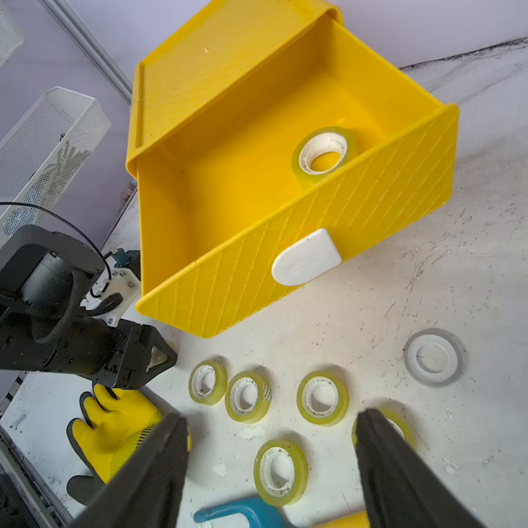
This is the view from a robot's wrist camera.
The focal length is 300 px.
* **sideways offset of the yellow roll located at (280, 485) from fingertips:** 0.010 m to the right
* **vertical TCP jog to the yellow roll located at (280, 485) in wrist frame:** 0.215 m down
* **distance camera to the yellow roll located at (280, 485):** 0.279 m
